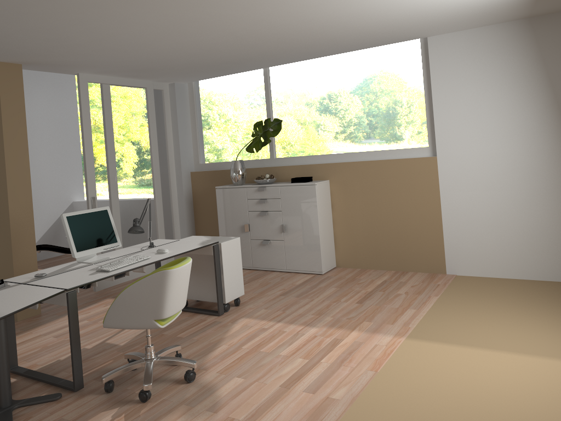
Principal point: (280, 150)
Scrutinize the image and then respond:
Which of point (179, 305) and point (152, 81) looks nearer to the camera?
point (179, 305)

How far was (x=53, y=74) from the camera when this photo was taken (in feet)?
28.0

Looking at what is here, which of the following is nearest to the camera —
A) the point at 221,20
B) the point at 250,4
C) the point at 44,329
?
the point at 250,4

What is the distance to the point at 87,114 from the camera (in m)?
5.84

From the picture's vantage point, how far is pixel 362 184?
5798mm

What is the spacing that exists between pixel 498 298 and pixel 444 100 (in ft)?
6.88

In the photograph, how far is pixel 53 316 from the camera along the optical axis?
494cm

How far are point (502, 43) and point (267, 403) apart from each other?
407 centimetres

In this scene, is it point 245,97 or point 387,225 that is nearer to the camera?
point 387,225

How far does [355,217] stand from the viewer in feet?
19.2

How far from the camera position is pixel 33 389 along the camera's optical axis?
3307 mm

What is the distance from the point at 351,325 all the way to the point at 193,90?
14.5 ft

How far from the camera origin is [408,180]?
217 inches

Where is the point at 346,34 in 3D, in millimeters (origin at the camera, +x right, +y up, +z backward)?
(673, 1182, -4913)

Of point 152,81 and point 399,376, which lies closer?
point 399,376

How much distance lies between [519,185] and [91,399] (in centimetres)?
427

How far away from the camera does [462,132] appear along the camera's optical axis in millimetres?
5177

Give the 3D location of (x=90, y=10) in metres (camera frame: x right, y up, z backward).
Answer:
(-1.39, 1.02, -3.52)

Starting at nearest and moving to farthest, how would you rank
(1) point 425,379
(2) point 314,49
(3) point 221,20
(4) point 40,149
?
(1) point 425,379 < (3) point 221,20 < (2) point 314,49 < (4) point 40,149

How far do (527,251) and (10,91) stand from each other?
5.53 m

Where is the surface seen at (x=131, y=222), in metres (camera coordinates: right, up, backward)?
(-1.95, -0.94, -6.31)

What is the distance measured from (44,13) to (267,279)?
146 inches

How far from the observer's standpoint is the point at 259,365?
3392 mm
